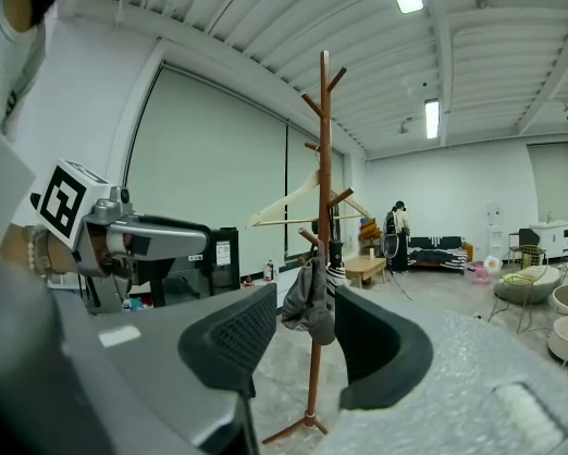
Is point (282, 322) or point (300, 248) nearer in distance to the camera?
point (282, 322)

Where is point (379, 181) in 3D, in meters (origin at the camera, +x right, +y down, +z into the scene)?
(2.350, -1.116, 3.542)

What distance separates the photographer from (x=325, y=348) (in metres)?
1.199

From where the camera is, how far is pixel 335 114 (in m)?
2.273

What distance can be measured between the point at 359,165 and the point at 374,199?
93.6 centimetres

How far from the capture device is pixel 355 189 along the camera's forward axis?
10.546ft

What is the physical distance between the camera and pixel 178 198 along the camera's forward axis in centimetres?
131.2

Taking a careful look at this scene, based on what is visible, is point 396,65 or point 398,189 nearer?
point 396,65

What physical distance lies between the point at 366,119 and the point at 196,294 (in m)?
3.230

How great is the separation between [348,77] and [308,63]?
55.0 cm

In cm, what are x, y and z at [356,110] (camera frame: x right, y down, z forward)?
(112.9, -186.7, 207.2)

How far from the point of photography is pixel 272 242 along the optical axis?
2.004 metres

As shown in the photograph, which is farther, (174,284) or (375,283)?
(375,283)

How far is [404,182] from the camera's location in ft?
10.150

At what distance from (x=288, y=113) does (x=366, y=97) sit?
1.167 meters

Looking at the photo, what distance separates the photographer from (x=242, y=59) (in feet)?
4.033

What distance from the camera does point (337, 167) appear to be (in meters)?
3.115

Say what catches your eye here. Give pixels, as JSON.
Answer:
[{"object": "beaded bracelet", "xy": [34, 253]}]
